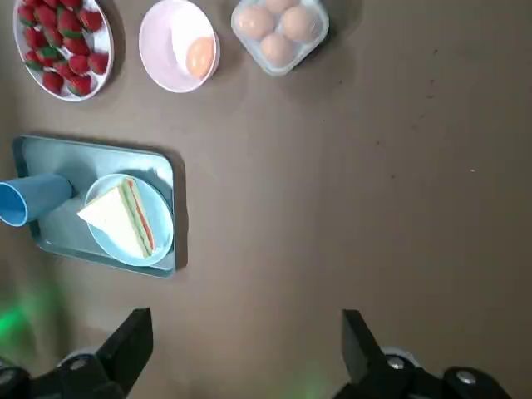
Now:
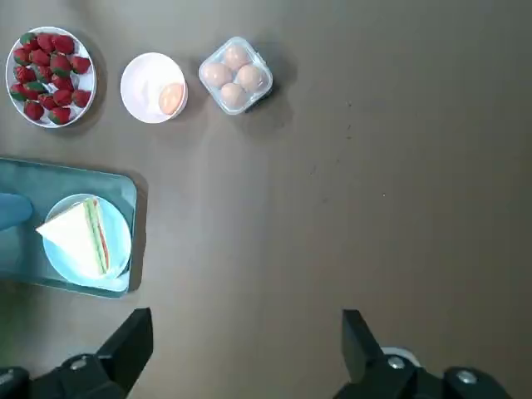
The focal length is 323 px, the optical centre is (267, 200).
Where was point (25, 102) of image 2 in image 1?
[42, 72]
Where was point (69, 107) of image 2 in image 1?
[89, 75]
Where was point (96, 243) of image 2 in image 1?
[137, 225]
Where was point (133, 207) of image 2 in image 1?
[171, 186]
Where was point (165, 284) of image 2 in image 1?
[211, 265]
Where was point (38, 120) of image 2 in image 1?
[59, 92]
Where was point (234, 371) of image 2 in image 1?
[288, 349]
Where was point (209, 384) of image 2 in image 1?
[263, 358]
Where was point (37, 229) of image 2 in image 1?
[78, 214]
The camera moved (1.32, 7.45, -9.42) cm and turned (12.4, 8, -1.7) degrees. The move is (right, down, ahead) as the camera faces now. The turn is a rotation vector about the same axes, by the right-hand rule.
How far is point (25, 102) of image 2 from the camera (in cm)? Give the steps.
Match in image 1: (42, 72)
Lens distortion: small
Without the rotation = (42, 72) rotated by (-12.4, -8, 1.7) degrees = (-11, 131)
Disparity in x = -11 − 25 = -36 px
Pixels from centre = -11 − 267 = -278 px
Depth = (focal length × move right − pixels from centre × move ahead) / disparity = (323 × 1.32 − (-278) × (-9.42)) / (-36) = (426.36 − 2618.76) / (-36) = -2192.4 / (-36) = 60.9 cm
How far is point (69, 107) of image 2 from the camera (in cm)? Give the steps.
Match in image 1: (89, 75)
Lens distortion: small
Without the rotation = (89, 75) rotated by (-12.4, -8, 1.7) degrees = (42, 137)
Disparity in y = 137 − 107 = 30 px
Pixels from centre = 137 − 200 = -63 px
Depth = (focal length × move down − pixels from centre × move ahead) / disparity = (323 × 7.45 − (-63) × (-9.42)) / 30 = (2406.35 − 593.46) / 30 = 1812.89 / 30 = 60.4 cm
